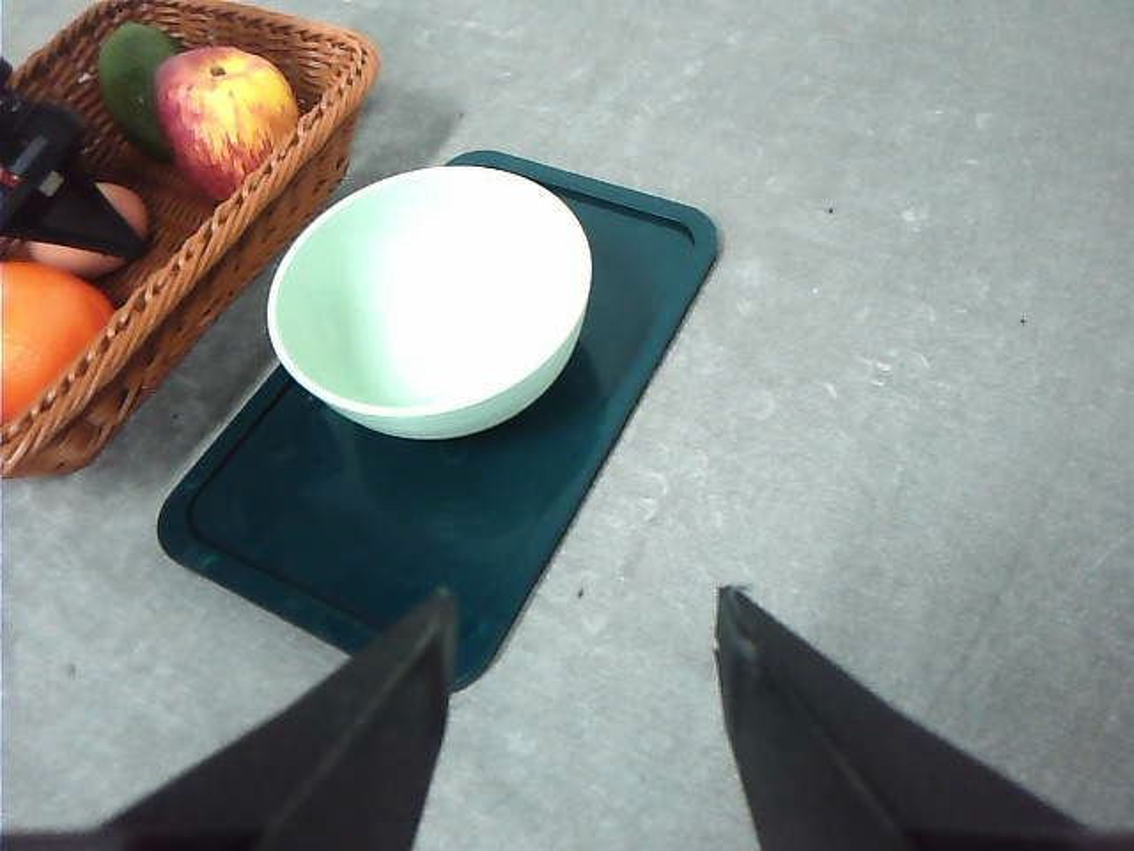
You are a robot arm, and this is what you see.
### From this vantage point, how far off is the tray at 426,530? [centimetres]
roughly 33.6 cm

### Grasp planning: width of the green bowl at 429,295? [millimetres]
roughly 129 mm

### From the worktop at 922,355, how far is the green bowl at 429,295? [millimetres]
roughly 229 mm

